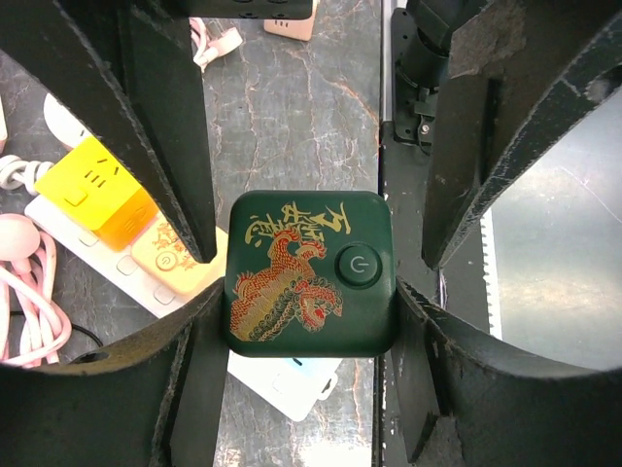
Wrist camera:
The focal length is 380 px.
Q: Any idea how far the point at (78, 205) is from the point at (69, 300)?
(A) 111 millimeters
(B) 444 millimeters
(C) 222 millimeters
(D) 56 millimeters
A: (A)
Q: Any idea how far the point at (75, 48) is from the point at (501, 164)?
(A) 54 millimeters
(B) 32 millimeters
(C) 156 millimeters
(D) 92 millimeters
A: (D)
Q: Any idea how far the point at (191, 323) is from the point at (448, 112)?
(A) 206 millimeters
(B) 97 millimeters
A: (B)
